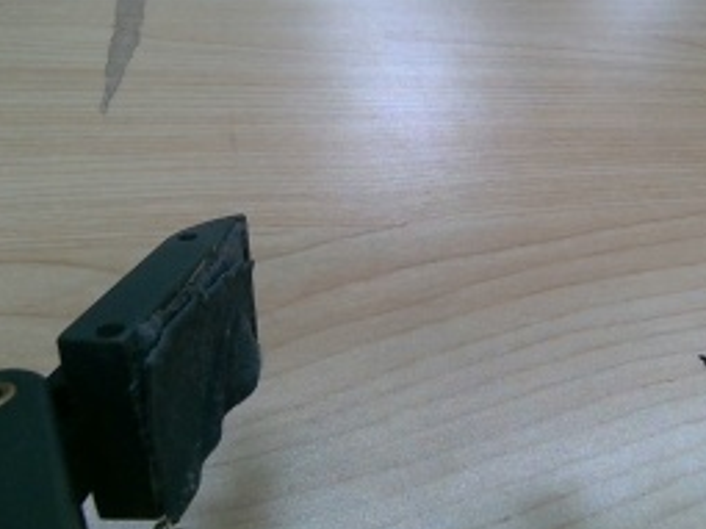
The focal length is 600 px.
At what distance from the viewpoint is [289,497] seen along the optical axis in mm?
114

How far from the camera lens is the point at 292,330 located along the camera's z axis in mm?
136

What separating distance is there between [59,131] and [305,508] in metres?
0.121

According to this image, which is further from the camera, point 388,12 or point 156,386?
point 388,12

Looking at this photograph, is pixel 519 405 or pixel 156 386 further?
pixel 519 405

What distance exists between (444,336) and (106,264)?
79 millimetres

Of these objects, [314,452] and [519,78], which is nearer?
[314,452]

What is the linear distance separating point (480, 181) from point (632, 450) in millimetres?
83

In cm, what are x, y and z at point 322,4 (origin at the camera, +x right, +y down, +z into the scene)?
(-1.1, -9.8, 22.4)

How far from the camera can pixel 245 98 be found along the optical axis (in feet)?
0.610

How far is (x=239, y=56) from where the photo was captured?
19.8 centimetres

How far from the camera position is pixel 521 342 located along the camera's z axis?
0.451 feet

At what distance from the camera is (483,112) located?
0.191 metres

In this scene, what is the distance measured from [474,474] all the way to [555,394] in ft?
0.088

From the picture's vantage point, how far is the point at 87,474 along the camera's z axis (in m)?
0.072

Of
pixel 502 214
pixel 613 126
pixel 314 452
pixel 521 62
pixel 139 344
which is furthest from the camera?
pixel 521 62

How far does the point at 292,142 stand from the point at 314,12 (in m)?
0.074

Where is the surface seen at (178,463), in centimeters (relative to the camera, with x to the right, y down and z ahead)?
(-2.0, 2.3, 7.4)

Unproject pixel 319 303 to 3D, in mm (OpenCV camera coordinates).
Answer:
(-7, 9, 141)

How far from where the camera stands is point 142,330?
0.222ft

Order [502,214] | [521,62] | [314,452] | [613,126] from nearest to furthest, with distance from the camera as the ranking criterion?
[314,452] → [502,214] → [613,126] → [521,62]

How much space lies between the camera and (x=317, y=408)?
0.125 meters

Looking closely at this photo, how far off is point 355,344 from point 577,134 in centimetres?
10.8
